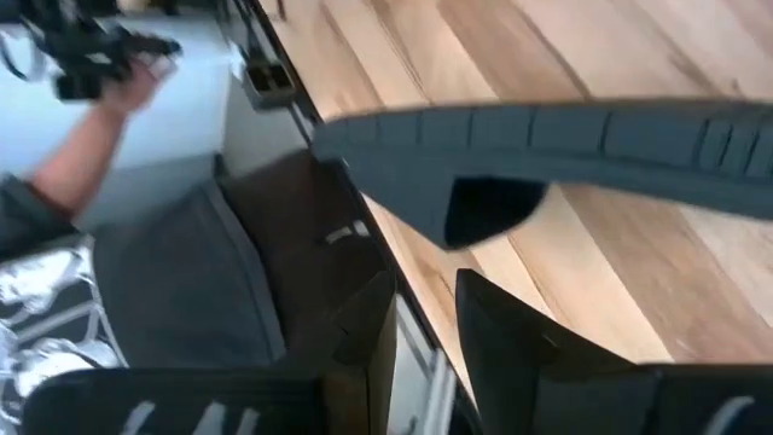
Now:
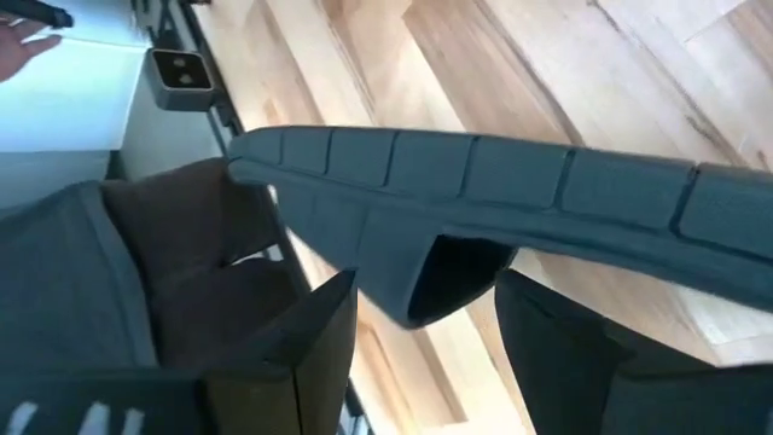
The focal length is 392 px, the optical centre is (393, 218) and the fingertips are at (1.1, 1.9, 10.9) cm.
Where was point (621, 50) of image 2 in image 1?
[612, 7]
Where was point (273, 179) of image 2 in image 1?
[344, 153]
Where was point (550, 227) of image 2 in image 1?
[526, 161]
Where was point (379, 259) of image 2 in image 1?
[419, 197]
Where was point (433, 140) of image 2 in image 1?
[445, 114]
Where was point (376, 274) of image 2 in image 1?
[418, 210]
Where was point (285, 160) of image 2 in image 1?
[350, 137]
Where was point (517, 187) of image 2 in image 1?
[500, 134]
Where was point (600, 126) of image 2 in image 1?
[602, 75]
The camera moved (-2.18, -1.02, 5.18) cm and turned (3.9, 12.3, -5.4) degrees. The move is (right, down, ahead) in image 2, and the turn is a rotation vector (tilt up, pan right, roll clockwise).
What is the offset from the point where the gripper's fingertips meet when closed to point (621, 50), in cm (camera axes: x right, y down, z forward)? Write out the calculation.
In image 1: (612, 7)
Lens distortion: small
With the camera's turn undone = (612, 7) rotated by (-3.9, -12.3, 5.4) degrees = (522, 72)
Shift in x = 522 - 621 = -99 px
Pixels from centre = 522 - 393 = 129 px
Depth = (focal length * move right - pixels from centre * move ahead) / shift = (392 * (-2.18) - 129 * 5.18) / (-99) = (-854.56 - 668.22) / (-99) = -1522.78 / (-99) = 15.4 cm
Right of the camera: about 9.1 cm
Down from the camera: about -6.7 cm
Offset = (right, down, depth) - fingertips = (9.1, -6.7, 15.4) - (1.1, 1.9, 10.9) = (8.0, -8.6, 4.5) cm
Between the fingers? no
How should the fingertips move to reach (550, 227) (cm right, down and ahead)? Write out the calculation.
In image 1: (526, 161)
Lens distortion: small
With the camera's turn undone = (526, 161) rotated by (-3.9, -12.3, 5.4) degrees = (440, 198)
Shift in x = 440 - 550 = -110 px
Pixels from centre = 440 - 393 = 47 px
Depth = (focal length * move right - pixels from centre * move ahead) / shift = (392 * (-2.18) - 47 * 5.18) / (-110) = (-854.56 - 243.46) / (-110) = -1098.02 / (-110) = 10.0 cm
Right of the camera = (x - centre x) * depth / focal length = (550 - 393) * 10.0 / 392 = 4.0 cm
Down from the camera = (y - centre y) * depth / focal length = (227 - 218) * 10.0 / 392 = 0.2 cm
Offset = (right, down, depth) - fingertips = (4.0, 0.2, 10.0) - (1.1, 1.9, 10.9) = (2.9, -1.7, -0.9) cm
Between the fingers? no
